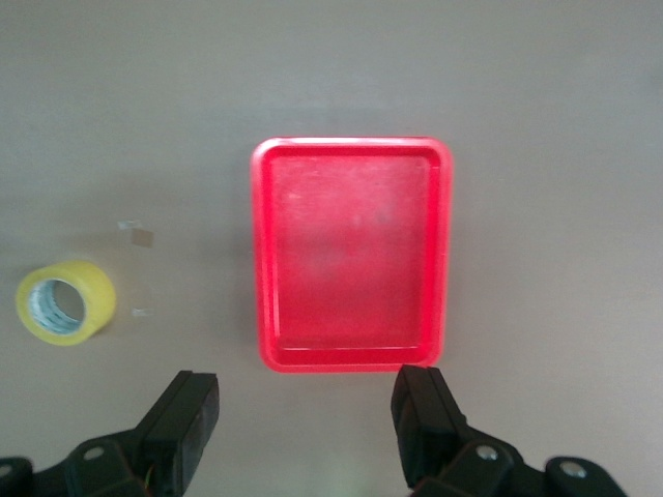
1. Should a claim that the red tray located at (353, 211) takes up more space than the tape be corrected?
No.
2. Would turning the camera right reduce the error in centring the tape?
No.
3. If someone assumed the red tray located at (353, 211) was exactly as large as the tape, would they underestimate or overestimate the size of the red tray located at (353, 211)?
Underestimate.
